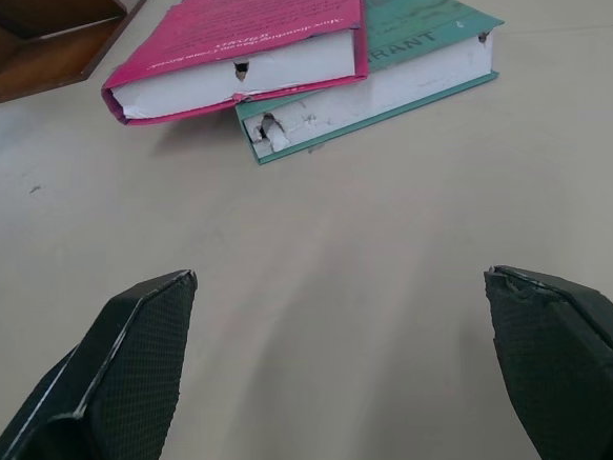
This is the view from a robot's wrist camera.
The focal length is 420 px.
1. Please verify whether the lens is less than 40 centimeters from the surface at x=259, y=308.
yes
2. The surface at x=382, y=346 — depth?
14.5 centimeters
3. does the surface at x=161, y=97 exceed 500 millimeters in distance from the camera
no
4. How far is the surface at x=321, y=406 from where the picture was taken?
13.6 centimeters
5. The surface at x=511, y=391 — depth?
8.4 centimeters
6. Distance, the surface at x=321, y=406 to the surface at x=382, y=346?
2.9 centimeters
